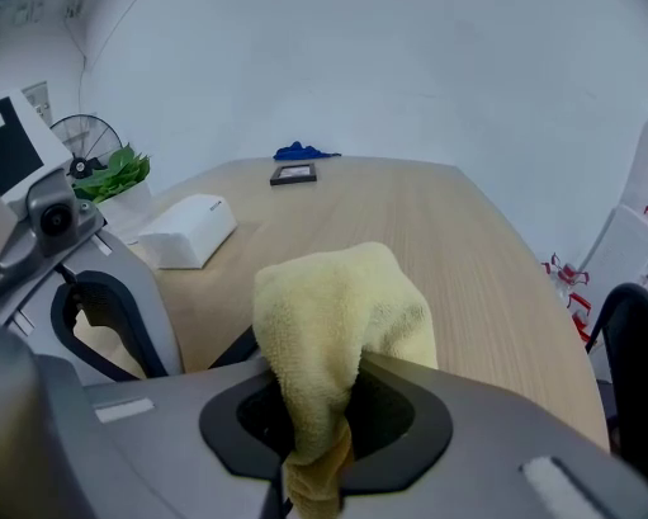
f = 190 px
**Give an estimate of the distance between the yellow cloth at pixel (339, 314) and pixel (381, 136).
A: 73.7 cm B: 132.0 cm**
A

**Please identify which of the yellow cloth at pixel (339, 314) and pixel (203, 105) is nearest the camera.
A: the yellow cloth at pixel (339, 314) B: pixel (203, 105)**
A

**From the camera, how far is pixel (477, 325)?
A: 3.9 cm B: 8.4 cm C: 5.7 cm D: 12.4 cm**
D

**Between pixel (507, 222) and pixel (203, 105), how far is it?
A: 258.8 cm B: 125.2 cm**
B

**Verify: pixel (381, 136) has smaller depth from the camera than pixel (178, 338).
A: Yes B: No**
B

